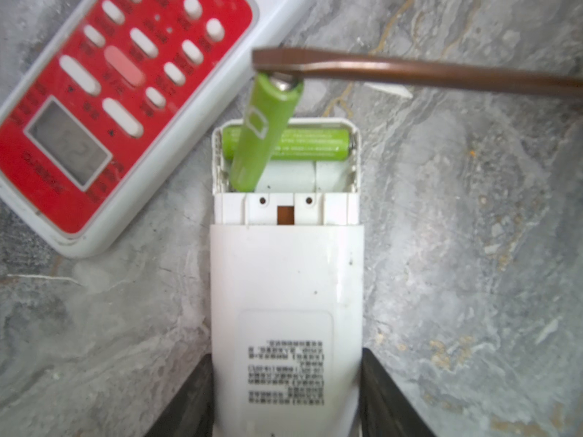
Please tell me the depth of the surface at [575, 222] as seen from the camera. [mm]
98 millimeters

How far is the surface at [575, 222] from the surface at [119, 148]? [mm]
169 millimeters

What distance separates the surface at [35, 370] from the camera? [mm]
98 millimeters

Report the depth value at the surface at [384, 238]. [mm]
97 millimeters

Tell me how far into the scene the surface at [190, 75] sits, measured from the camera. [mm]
80 millimeters

